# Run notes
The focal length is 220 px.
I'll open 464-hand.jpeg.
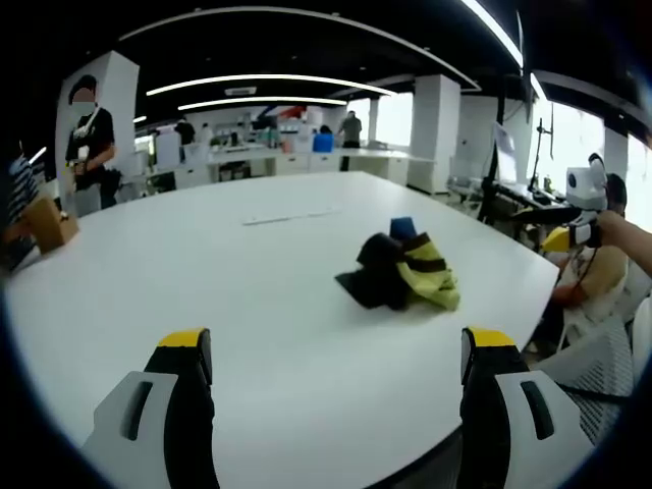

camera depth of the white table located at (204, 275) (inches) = 13.2
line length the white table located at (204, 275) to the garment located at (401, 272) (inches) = 13.0
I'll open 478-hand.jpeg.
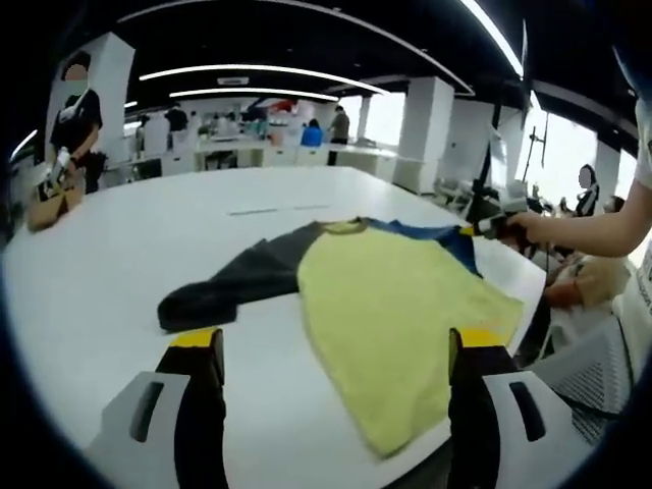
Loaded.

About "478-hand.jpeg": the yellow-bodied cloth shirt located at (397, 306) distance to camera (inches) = 11.3
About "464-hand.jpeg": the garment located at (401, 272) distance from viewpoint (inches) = 11.0
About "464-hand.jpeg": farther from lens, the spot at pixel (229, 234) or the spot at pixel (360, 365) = spot at pixel (229, 234)
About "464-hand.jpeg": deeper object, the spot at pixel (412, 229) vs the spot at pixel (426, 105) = spot at pixel (426, 105)
